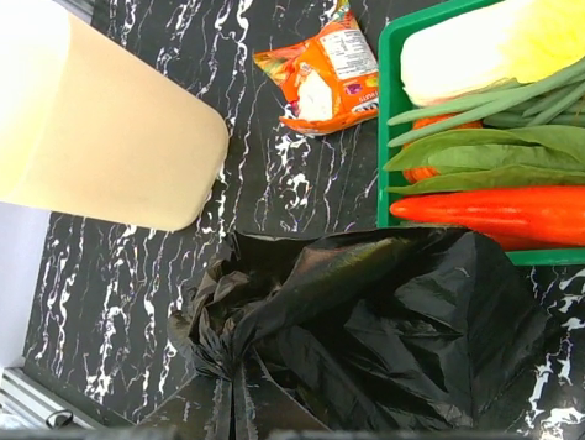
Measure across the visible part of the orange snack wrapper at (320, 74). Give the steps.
Real span ≈ 11.1 cm
Edge pixels: (282, 93), (370, 51)
Span in the image = √((370 − 282)² + (93 − 51)²) = 98 px
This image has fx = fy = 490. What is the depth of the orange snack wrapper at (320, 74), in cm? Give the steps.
Depth = focal length × real span ÷ span in the image = 490 × 11.1 ÷ 98 = 55.5 cm
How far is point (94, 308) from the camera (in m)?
0.809
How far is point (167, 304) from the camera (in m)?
0.707
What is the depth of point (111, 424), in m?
0.757
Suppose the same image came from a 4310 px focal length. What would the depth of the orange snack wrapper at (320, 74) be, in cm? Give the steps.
Depth = focal length × real span ÷ span in the image = 4310 × 11.1 ÷ 98 = 488.2 cm
